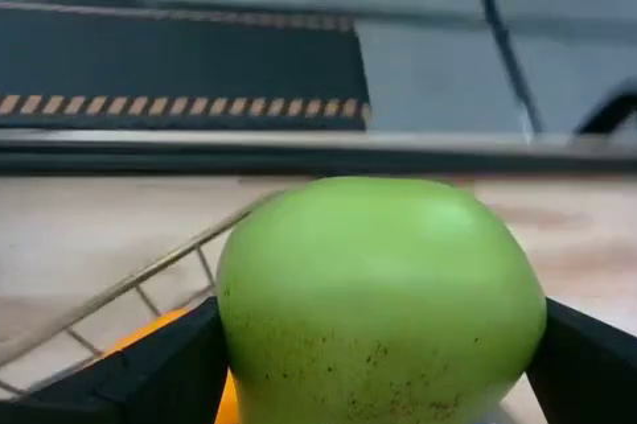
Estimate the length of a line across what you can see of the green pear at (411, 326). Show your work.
Actual size ≈ 6.6 cm
Endpoints: (224, 326), (543, 326)
Size in pixels = 543 - 224 = 319 px
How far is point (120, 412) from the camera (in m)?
0.061
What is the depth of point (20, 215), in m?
0.305
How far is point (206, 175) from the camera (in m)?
0.339
